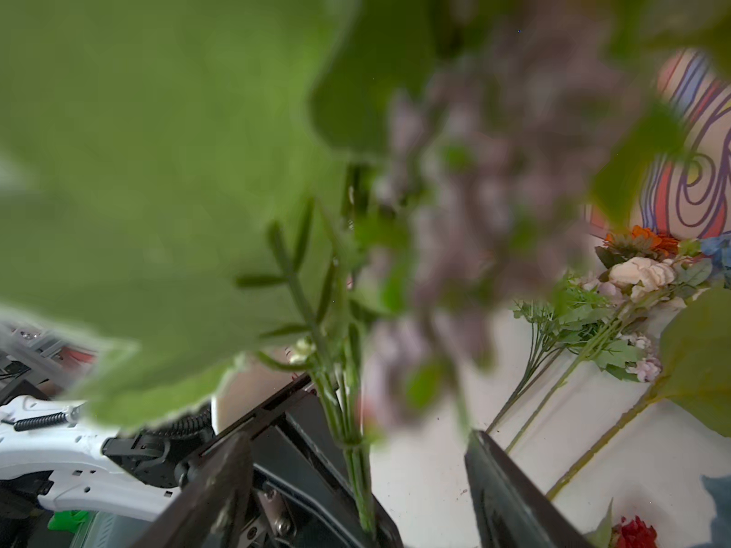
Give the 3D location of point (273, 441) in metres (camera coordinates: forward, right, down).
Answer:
(0.154, -0.046, 0.079)

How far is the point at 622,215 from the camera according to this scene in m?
0.07

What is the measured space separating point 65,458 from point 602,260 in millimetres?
739

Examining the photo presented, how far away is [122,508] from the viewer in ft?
1.06

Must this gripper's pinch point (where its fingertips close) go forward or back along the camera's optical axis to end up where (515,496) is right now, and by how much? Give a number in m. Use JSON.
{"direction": "back", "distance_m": 0.024}

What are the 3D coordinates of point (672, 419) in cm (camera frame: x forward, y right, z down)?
(37.8, 36.8, 16.3)

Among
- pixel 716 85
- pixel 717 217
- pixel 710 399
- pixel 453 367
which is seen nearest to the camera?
pixel 453 367

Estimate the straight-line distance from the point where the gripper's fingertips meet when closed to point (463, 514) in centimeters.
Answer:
41.3

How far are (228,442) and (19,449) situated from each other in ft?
1.18

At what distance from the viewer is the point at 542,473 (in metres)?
0.40

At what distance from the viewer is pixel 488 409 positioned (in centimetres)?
48.0

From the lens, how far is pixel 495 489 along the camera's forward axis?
7.8 centimetres

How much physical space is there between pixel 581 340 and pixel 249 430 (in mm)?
489

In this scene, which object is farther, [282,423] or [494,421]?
[494,421]

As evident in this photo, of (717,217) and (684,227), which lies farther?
(684,227)

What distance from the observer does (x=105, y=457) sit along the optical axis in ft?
0.84

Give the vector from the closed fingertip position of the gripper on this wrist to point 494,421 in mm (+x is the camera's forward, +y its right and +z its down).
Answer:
(365, 193, 154)

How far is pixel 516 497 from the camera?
0.229 feet

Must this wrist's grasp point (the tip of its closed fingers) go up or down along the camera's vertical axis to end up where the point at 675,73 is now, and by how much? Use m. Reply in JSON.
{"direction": "up", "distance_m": 0.302}

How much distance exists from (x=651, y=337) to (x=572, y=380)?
0.12m

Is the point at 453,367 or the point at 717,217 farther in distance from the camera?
the point at 717,217

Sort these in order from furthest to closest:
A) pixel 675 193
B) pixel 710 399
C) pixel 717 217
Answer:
pixel 675 193 > pixel 717 217 > pixel 710 399

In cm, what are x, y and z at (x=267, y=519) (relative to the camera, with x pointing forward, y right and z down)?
(15.9, -5.1, 12.0)

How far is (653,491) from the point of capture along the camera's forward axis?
1.125 ft

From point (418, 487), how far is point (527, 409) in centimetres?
19.2

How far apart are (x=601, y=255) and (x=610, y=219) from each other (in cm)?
57.9

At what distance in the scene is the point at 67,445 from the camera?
0.891 feet
